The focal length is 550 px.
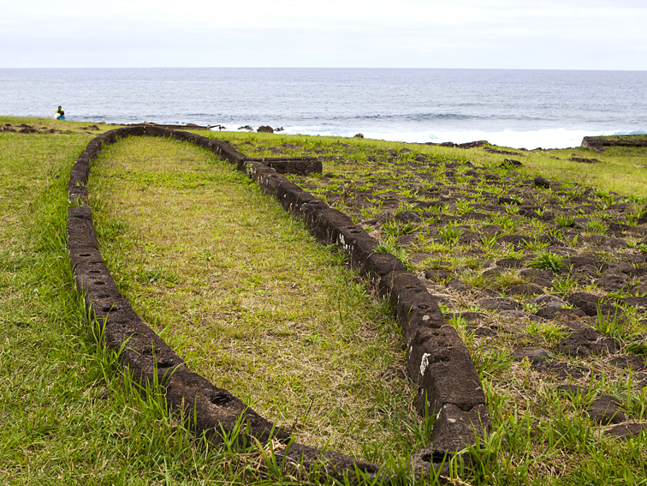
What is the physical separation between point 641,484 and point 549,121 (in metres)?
66.2

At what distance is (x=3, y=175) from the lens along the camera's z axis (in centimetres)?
815

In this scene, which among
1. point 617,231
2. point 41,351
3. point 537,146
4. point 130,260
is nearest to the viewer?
point 41,351

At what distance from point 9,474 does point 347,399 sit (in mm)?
1518

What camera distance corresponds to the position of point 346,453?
232 cm

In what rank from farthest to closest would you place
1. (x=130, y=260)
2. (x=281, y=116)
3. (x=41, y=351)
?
(x=281, y=116)
(x=130, y=260)
(x=41, y=351)

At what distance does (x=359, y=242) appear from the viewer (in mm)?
4777

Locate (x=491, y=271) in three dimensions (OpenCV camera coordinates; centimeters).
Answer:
(139, 23, 458)

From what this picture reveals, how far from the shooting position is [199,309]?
12.7 ft

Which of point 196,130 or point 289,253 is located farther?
point 196,130

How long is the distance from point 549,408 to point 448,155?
37.0ft

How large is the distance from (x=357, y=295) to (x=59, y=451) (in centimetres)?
240

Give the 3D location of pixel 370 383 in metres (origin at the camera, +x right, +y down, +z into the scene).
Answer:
(0.25, 0.76, 2.99)

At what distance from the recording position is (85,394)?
102 inches

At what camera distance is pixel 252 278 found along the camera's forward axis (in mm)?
4494

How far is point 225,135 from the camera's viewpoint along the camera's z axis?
17144mm

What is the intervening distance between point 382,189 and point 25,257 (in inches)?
205

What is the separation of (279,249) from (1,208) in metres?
3.23

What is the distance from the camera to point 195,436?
228cm

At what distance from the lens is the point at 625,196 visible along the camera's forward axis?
26.3ft

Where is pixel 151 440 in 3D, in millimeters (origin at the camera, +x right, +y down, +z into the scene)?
(-690, 792, 2219)

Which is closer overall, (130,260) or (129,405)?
(129,405)

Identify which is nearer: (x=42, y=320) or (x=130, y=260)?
(x=42, y=320)
